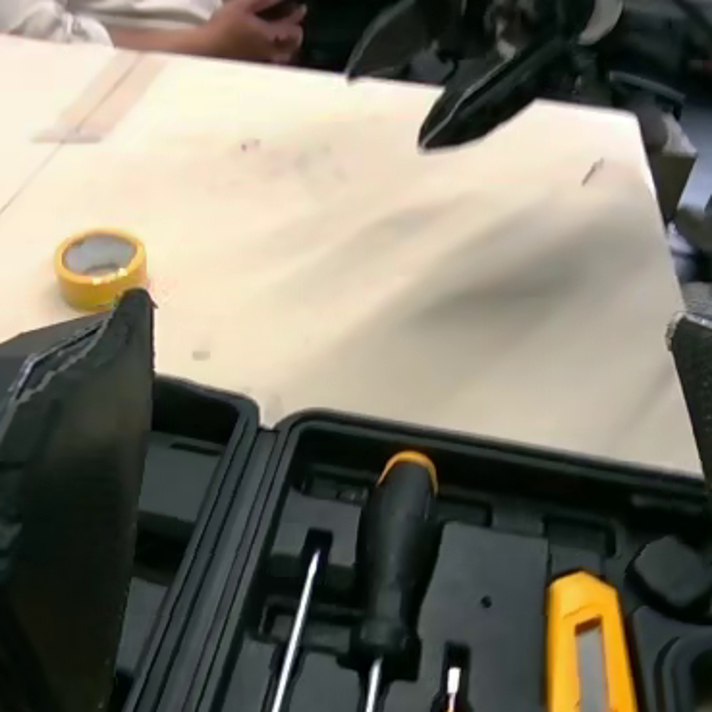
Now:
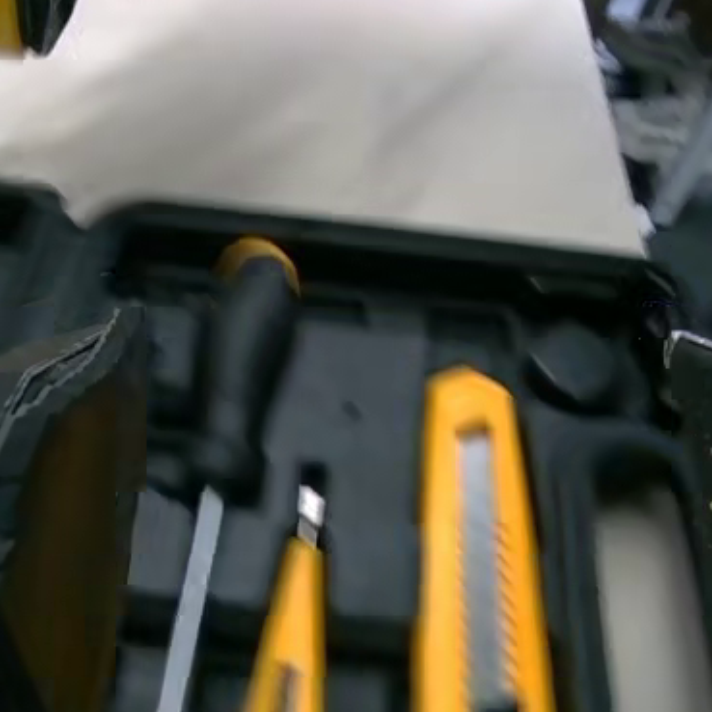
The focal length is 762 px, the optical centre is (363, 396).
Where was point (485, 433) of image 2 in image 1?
[597, 627]
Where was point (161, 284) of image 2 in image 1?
[330, 482]
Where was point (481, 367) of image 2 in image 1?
[594, 571]
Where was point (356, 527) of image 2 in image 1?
[491, 701]
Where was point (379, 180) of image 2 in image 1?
[498, 393]
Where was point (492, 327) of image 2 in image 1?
[602, 536]
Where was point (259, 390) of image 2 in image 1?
[412, 579]
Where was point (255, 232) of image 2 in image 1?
[407, 444]
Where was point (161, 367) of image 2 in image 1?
[334, 554]
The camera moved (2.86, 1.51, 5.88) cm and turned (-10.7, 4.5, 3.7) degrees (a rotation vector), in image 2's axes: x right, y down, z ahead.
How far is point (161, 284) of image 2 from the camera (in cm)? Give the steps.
In image 1: (330, 482)
Lens distortion: small
Corrected for the turn = (330, 482) rotated by (10.7, -4.5, -3.7) degrees = (271, 343)
Shift in x = 271 - 161 = 110 px
Pixels from centre = 271 - 363 = -92 px
Depth = (focal length * move right - pixels from centre * move ahead) / shift = (762 * 2.86 - (-92) * 5.88) / 110 = (2179.32 - (-540.96)) / 110 = 2720.28 / 110 = 24.7 cm
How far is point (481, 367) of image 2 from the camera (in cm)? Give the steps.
In image 1: (594, 571)
Lens distortion: small
Corrected for the turn = (594, 571) rotated by (10.7, -4.5, -3.7) degrees = (531, 411)
Shift in x = 531 - 481 = 50 px
Pixels from centre = 531 - 363 = 168 px
Depth = (focal length * move right - pixels from centre * move ahead) / shift = (762 * 2.86 - 168 * 5.88) / 50 = (2179.32 - 987.84) / 50 = 1191.48 / 50 = 23.8 cm
